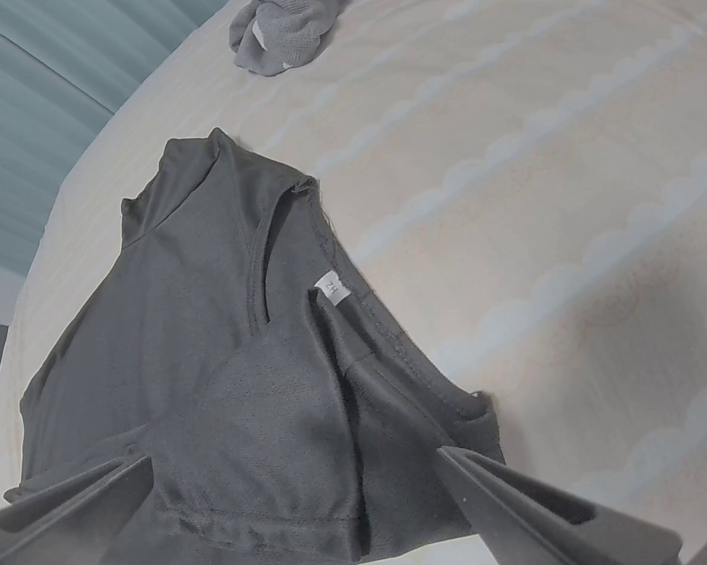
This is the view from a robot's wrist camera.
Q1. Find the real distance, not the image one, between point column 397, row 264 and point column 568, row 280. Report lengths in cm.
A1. 8.1 centimeters

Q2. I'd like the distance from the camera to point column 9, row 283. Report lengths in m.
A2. 1.541 meters

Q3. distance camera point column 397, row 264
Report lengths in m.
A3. 0.164 meters

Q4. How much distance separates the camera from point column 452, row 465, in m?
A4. 0.083 meters

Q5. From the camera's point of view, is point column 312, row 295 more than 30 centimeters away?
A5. nope

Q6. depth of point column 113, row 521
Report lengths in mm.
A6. 52 millimeters

